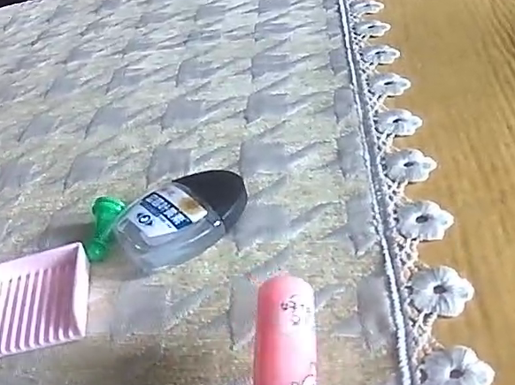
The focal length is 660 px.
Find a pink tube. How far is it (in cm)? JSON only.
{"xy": [287, 343], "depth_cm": 15.3}
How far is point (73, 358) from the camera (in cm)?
21.9
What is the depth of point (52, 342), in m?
0.226
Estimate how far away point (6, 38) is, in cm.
47.5
